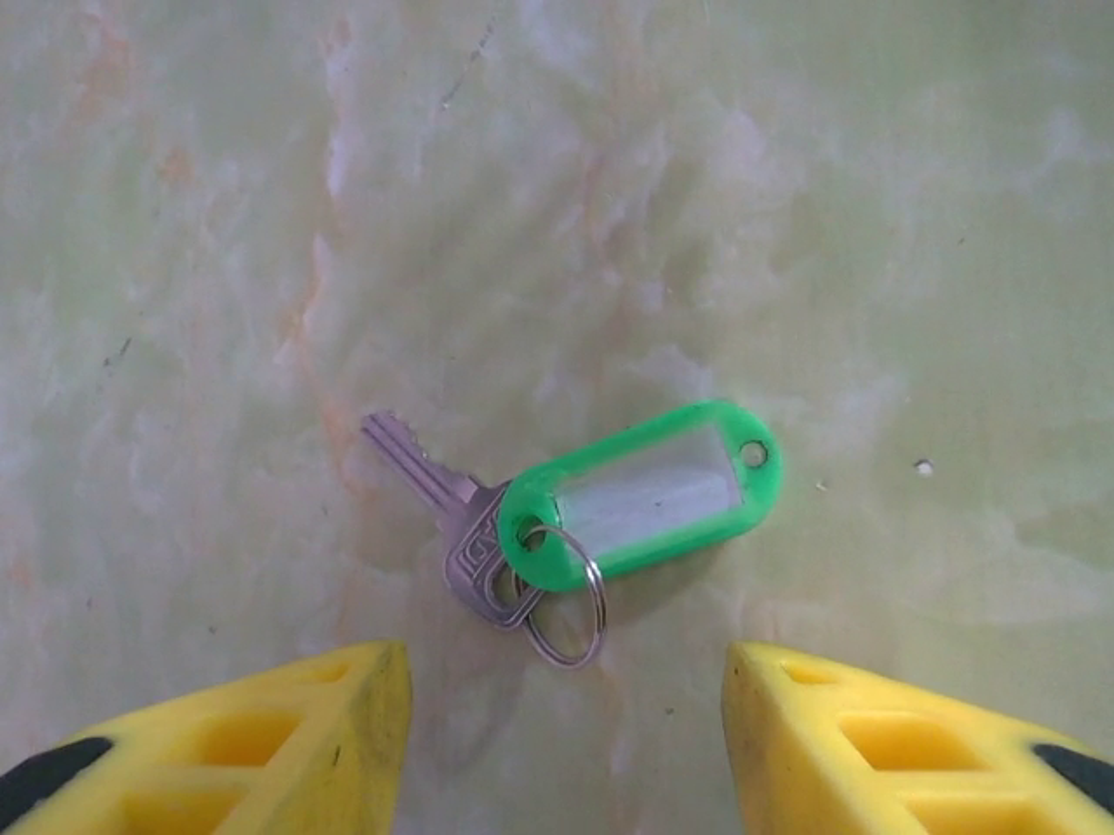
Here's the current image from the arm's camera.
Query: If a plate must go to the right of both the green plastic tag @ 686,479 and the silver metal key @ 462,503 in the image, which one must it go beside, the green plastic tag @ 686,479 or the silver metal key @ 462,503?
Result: The green plastic tag.
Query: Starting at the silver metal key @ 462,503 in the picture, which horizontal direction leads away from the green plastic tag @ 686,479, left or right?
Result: Left.
